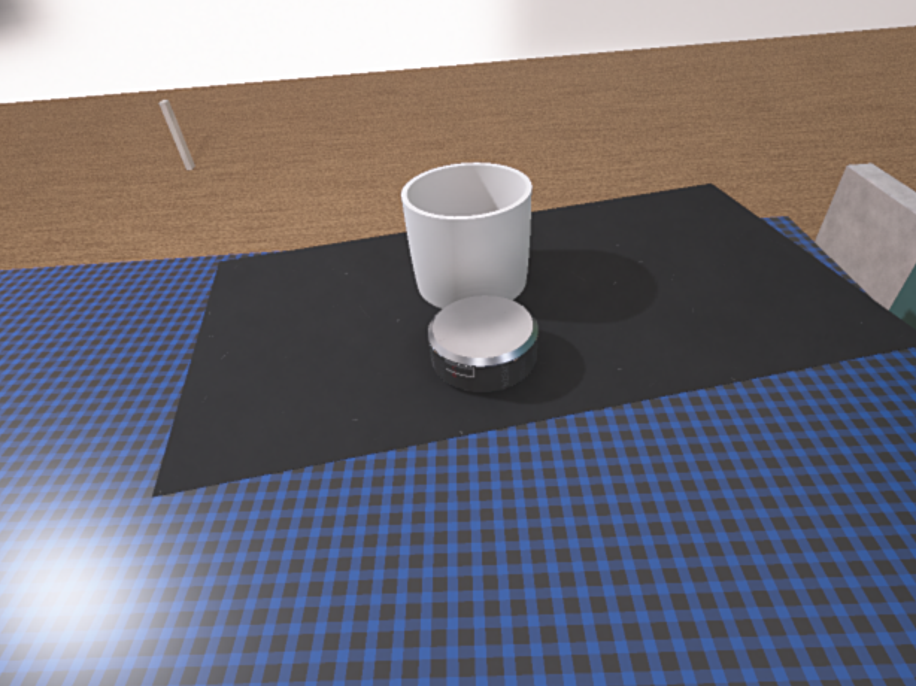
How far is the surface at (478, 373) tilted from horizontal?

approximately 89 degrees

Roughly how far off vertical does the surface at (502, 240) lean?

approximately 1 degree

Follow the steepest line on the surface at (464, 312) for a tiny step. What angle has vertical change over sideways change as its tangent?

approximately 0 degrees

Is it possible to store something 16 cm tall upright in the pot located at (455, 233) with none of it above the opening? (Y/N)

N

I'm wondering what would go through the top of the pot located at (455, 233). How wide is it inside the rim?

approximately 10 cm

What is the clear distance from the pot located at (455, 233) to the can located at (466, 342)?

approximately 2 cm

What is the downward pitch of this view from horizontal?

approximately 40 degrees

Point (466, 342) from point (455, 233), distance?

approximately 9 cm

